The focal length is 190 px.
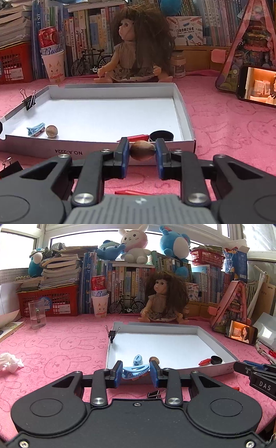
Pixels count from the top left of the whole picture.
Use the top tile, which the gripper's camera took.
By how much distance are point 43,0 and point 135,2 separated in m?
0.326

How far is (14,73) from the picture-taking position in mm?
623

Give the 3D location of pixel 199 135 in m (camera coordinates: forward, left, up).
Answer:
(0.284, -0.092, -0.036)

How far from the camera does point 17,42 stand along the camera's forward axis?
1.838 ft

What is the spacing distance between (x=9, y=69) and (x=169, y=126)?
64.7 cm

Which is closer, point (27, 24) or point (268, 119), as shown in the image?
point (268, 119)

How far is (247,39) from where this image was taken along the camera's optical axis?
1.222ft

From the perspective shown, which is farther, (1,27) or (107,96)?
(1,27)

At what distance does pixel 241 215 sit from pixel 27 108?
1.290 feet

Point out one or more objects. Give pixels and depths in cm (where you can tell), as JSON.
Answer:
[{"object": "brown nut", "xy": [142, 150]}, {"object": "white box lid", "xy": [184, 109], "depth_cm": 29.7}, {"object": "paper cup", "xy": [54, 67], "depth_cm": 57.2}, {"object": "red can", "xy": [49, 40], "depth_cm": 53.1}, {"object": "black cap", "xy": [160, 136]}]

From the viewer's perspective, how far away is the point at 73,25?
0.604m

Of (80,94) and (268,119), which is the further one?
(80,94)

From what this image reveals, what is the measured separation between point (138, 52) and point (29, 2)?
0.466 m

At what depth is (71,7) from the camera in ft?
1.884

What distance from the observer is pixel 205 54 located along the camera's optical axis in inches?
22.88

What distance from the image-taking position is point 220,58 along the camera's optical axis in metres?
0.453

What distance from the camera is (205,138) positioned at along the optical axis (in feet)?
0.904

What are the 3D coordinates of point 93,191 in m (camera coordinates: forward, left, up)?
(0.064, 0.016, -0.028)
